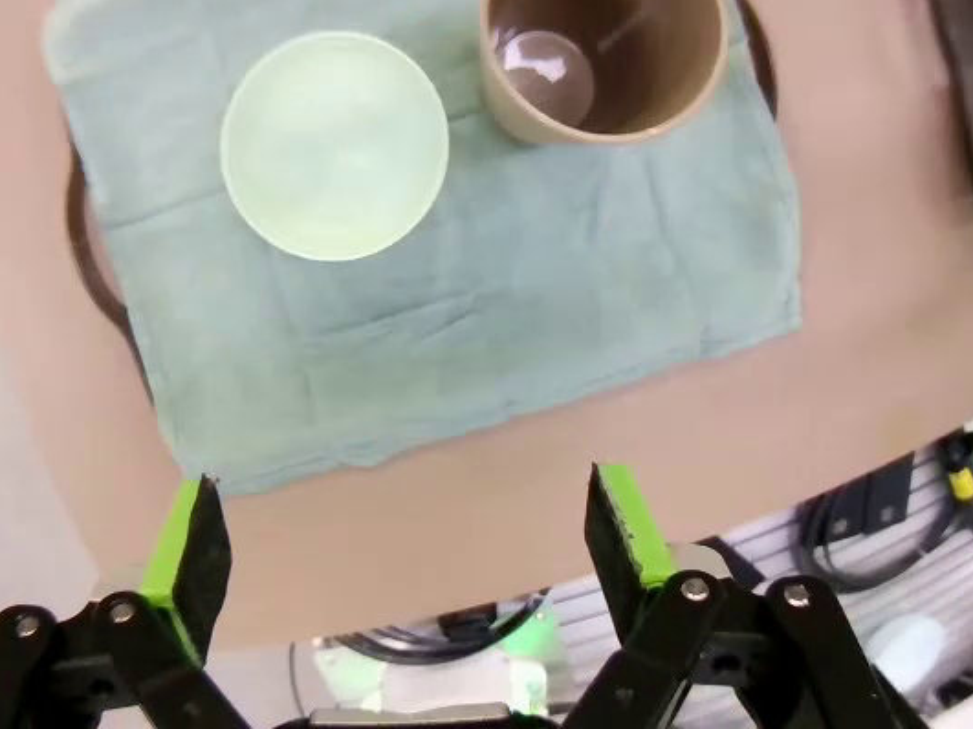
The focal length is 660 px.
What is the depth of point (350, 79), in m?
0.337
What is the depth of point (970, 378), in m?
0.404
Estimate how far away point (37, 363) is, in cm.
39.8
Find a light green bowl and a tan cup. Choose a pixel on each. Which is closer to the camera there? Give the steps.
Light green bowl: pixel (332, 129), depth: about 34.5 cm
Tan cup: pixel (601, 6), depth: about 29.3 cm
Depths: 29.3 < 34.5
Closer: tan cup
